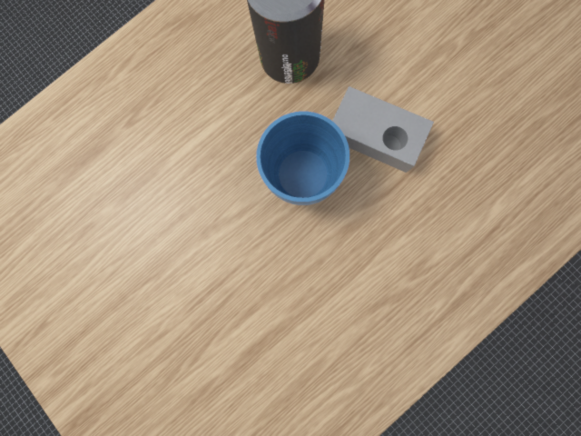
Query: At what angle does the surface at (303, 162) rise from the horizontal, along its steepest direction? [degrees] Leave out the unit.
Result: 0
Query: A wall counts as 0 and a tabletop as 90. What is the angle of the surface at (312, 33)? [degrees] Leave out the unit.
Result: 0
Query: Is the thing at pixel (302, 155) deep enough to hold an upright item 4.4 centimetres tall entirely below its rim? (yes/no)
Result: Yes
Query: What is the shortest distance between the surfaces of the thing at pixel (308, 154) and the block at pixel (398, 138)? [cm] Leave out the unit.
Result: 1.3
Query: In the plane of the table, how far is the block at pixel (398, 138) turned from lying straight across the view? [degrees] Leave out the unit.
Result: 25
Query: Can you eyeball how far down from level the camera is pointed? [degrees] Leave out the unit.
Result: 83
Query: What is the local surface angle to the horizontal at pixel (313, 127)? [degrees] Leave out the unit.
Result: 85
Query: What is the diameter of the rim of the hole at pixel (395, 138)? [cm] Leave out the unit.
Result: 2.8
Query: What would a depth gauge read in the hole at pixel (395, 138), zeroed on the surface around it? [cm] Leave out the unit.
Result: 2.6
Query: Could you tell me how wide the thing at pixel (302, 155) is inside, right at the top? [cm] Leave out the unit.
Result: 8.2
